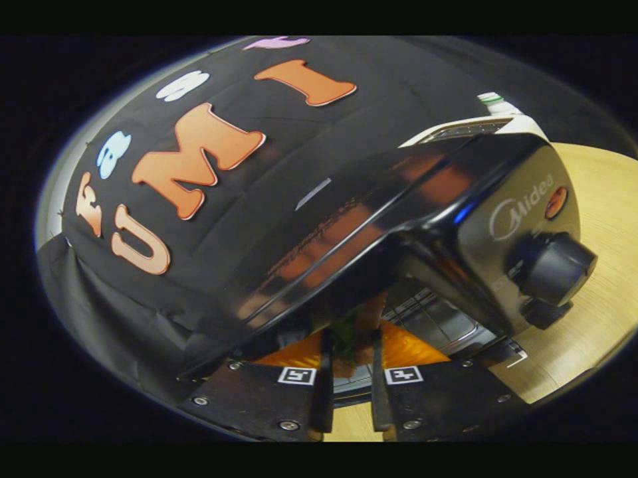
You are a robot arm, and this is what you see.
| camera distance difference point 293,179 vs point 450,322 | 40.1 cm |
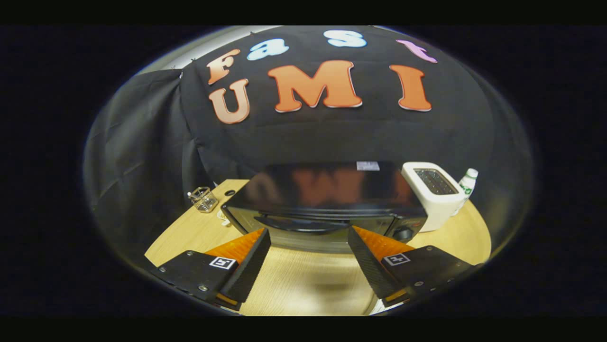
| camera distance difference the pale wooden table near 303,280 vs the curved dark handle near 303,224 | 4.0 cm |
